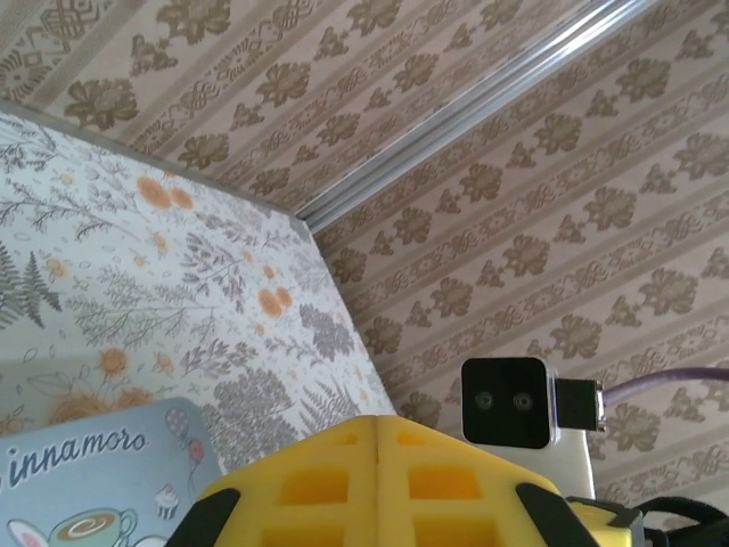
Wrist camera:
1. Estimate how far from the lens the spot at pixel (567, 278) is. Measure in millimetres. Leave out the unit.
658
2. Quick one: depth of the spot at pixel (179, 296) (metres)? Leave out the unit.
0.422
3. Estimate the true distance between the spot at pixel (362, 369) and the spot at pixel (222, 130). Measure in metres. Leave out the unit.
0.388
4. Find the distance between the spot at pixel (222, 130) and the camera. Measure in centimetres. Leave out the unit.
55.0
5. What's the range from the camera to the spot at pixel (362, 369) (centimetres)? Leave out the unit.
67.6
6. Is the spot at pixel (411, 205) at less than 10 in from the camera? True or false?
false
